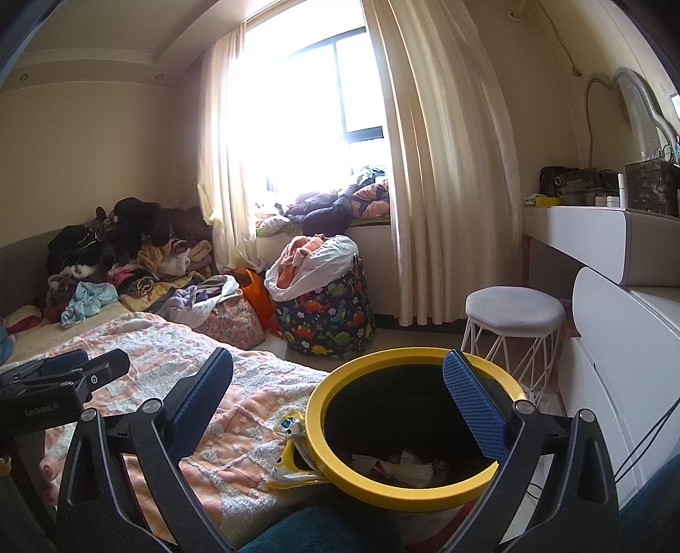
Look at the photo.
excess range of point column 412, row 239 relative to point column 468, row 315 ... 0.5 metres
point column 167, row 276 or point column 186, row 170 in front ... point column 167, row 276
point column 224, row 369 camera distance ... 0.1 metres
point column 216, row 240 depth ... 1.8 metres
spatial distance point column 468, row 315 to point column 224, row 369 ... 0.7 metres
camera-to-point column 181, row 168 distance ... 2.2 metres
